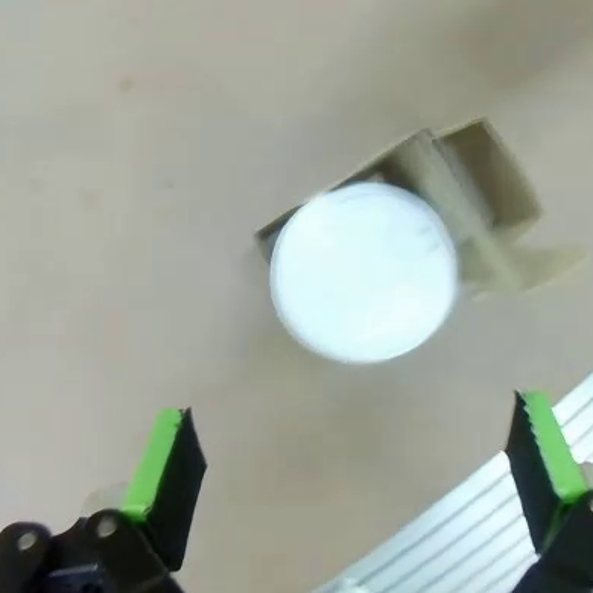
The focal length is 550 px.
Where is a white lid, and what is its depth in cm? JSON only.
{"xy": [365, 257], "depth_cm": 25.6}
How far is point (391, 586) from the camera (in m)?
0.59
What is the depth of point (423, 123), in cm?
45.2
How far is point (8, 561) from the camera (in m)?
0.08
